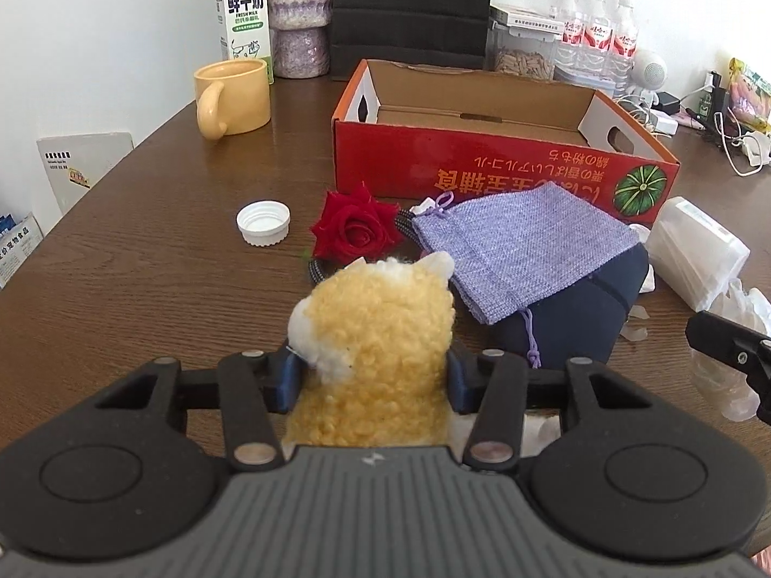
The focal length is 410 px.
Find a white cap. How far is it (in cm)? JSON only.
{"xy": [264, 222], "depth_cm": 29.6}
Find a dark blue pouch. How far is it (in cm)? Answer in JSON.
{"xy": [583, 314], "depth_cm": 20.7}
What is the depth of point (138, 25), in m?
0.703
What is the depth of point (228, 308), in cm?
25.0
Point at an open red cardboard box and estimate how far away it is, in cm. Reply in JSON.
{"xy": [485, 168], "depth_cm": 32.5}
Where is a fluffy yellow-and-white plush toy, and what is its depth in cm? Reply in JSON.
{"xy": [377, 335], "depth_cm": 10.9}
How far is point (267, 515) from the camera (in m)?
0.044
